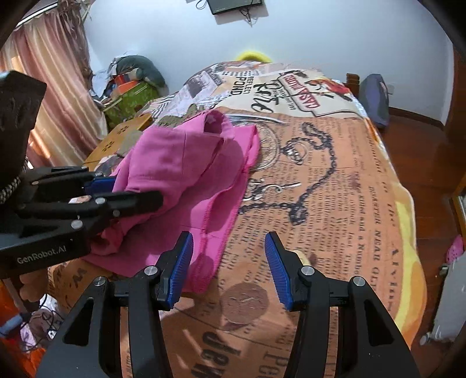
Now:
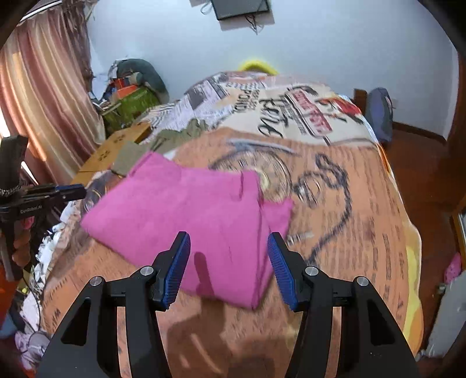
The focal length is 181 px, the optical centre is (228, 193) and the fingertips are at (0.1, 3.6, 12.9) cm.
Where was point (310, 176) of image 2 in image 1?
[297, 140]
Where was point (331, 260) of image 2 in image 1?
[317, 204]
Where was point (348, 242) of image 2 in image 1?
[333, 190]
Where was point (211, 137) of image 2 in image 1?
[207, 114]
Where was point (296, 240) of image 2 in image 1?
[284, 189]
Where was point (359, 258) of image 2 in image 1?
[345, 203]
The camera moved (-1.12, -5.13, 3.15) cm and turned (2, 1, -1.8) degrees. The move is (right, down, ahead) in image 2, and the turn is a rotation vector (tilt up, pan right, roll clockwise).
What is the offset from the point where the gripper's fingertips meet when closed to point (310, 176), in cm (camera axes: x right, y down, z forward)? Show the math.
Same point in image 1: (297, 140)
Lens distortion: too large to triangulate
Estimated depth ≈ 26.7 cm
Right of the camera ≈ 13.2 cm
Down from the camera ≈ -2.7 cm
From the fingertips = (right, down, depth) - fingertips = (13.2, -2.7, 26.7) - (0.1, 3.6, 12.9) = (13.1, -6.3, 13.8) cm
If I closed now, would that point be between the fingertips? no
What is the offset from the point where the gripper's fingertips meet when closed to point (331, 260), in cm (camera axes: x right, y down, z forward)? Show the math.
Same point in image 1: (317, 204)
Lens distortion: too large to triangulate
Estimated depth ≈ 16.6 cm
Right of the camera ≈ 11.5 cm
Down from the camera ≈ 7.6 cm
From the fingertips = (right, down, depth) - fingertips = (11.5, 7.6, 16.6) - (0.1, 3.6, 12.9) = (11.4, 4.0, 3.7) cm
If I closed now, would that point be between the fingertips? no
